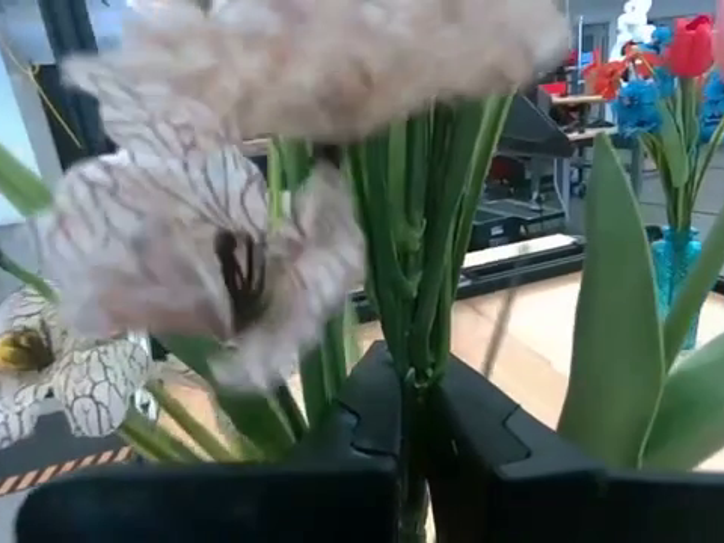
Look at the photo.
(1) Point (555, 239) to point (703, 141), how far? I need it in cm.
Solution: 46.0
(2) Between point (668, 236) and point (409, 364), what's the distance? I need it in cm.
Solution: 52.5
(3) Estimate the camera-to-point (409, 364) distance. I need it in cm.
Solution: 8.9
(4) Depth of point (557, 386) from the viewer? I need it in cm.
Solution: 49.8
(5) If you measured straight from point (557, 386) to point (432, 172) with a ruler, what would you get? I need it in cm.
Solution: 47.6
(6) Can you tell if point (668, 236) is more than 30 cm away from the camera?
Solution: Yes
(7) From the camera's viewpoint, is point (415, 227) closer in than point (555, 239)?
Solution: Yes
